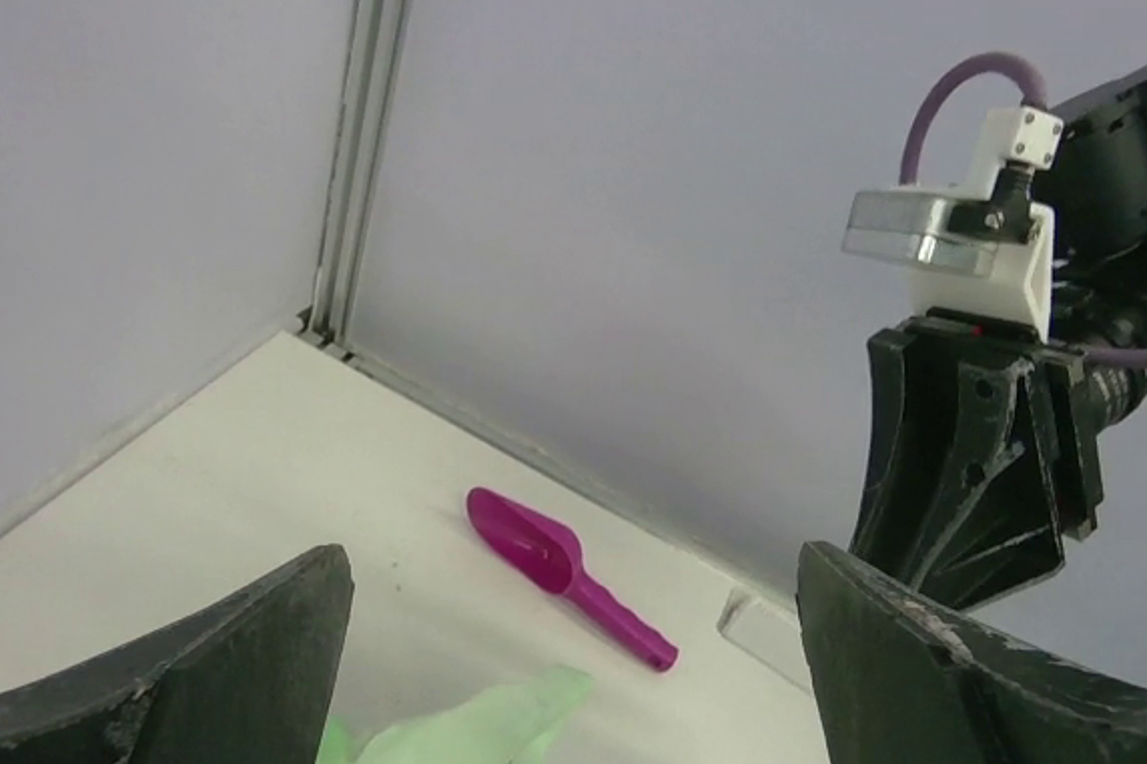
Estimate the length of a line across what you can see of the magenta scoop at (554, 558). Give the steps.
Real span ≈ 22.8 cm
Endpoints: (470, 492), (677, 653)
Span in pixels = sqrt((677 - 470)^2 + (653 - 492)^2) = 262 px
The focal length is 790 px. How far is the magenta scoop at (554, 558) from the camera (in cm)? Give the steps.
Distance = focal length * real span / span in pixels = 790 * 22.8 / 262 = 68.7 cm
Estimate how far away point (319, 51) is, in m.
0.63
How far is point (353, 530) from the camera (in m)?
0.67
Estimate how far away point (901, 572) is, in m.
0.31
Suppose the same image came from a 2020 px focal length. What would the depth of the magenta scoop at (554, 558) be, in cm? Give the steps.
Distance = focal length * real span / span in pixels = 2020 * 22.8 / 262 = 175.8 cm
